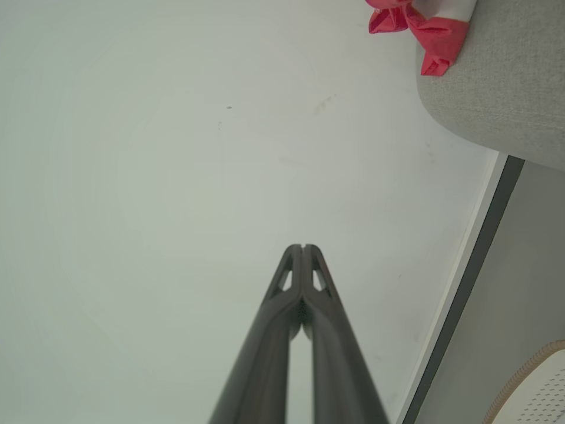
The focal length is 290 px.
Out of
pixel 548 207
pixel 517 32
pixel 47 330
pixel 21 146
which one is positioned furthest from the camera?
pixel 47 330

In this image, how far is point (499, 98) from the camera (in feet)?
0.731

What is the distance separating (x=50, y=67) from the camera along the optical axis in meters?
0.509

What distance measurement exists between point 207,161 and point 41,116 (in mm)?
295

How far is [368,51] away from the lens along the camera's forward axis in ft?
1.620

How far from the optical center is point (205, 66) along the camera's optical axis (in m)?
0.509

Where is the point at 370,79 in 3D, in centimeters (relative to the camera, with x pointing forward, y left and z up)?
(50.9, -15.4, 23.4)

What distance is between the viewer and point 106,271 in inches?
25.81

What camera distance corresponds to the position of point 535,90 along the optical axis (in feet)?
0.605

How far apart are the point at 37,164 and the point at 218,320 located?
48.8 cm

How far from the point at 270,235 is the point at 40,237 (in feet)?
1.576

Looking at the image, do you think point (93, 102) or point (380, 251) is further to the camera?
point (380, 251)

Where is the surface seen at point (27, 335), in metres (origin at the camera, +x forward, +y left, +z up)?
(0.720, 0.646, -0.311)

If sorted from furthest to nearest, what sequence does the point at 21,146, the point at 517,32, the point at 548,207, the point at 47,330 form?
the point at 47,330 → the point at 21,146 → the point at 548,207 → the point at 517,32

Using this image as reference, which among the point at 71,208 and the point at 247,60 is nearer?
the point at 247,60

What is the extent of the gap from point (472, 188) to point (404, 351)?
0.475 metres

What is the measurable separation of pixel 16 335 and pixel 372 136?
0.977m

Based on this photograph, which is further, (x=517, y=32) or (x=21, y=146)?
(x=21, y=146)

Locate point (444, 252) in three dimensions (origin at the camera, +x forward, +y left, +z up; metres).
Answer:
(0.632, -0.375, -0.094)

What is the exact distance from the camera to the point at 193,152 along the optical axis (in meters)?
0.560

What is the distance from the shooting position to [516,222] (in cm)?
55.8

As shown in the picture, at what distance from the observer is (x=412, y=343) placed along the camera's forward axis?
2.404ft

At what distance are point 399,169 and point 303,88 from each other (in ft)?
0.790
